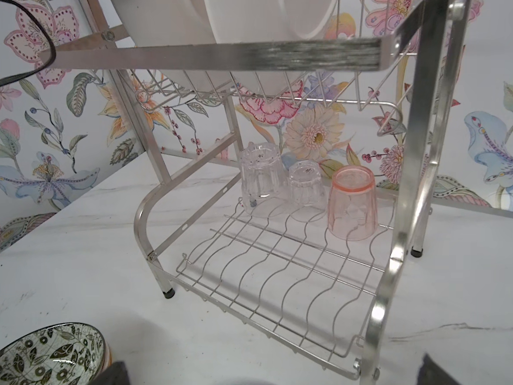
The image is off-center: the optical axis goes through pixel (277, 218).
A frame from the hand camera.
**Using the camera axes x right, y down, z forward, what are the x, y, z coordinates of the pink cup in millimeters?**
[110, -9, 382]

